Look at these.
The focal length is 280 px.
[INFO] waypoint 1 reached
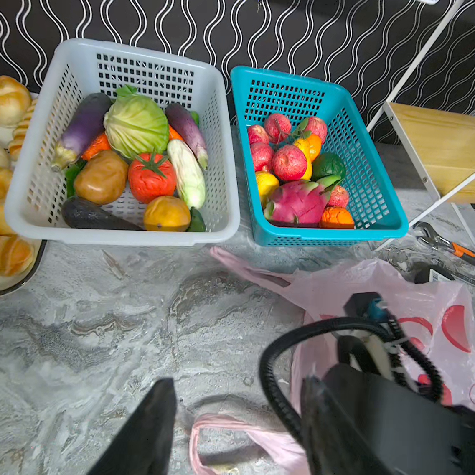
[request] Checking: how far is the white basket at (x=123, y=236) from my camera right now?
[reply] 31.8 cm
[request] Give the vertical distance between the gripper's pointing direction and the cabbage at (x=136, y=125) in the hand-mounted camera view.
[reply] up by 3.6 cm
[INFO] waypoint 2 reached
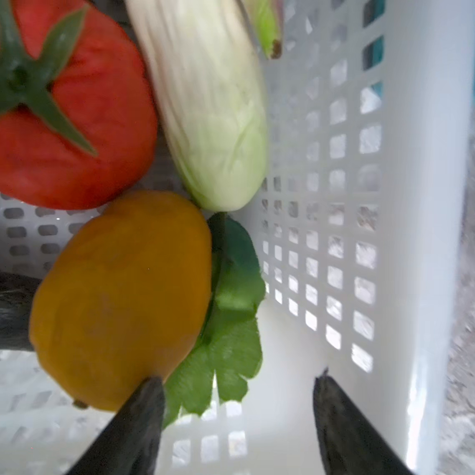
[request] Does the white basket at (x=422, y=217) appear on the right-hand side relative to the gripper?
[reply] yes
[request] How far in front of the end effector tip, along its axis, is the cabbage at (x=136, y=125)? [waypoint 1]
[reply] 38.6 cm
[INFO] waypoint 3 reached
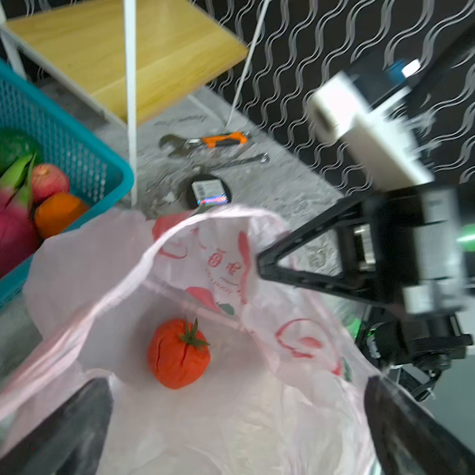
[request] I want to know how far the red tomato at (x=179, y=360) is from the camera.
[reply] 28.7 cm
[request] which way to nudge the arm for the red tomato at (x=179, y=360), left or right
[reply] left
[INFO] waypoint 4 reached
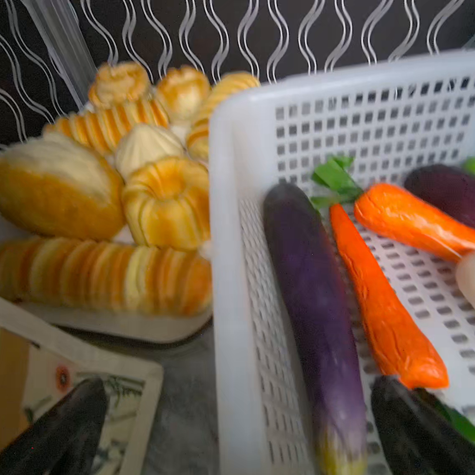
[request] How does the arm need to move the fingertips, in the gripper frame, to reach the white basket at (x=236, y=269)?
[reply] left by 0.0 cm, up by 2.1 cm, forward by 4.0 cm
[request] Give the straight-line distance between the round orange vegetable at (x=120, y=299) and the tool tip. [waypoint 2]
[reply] 4.9 cm
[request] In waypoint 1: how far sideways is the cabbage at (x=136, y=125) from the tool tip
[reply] left by 15.0 cm
